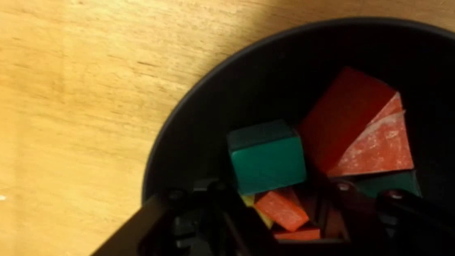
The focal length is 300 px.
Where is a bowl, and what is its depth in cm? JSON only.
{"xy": [254, 95], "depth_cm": 16.6}
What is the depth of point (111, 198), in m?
0.22
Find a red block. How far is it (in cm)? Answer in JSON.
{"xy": [356, 127], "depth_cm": 13.5}
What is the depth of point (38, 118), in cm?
19.9
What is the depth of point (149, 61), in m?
0.18
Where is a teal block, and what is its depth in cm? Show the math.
Location: (268, 160)
Edges: (232, 165), (302, 147)
Apparent size = sqrt((302 - 232)**2 + (165 - 147)**2) = 72 px
True size ~ 3.4 cm
Distance = focal length * true size / apparent size = 300 * 3.4 / 72 = 14.2 cm
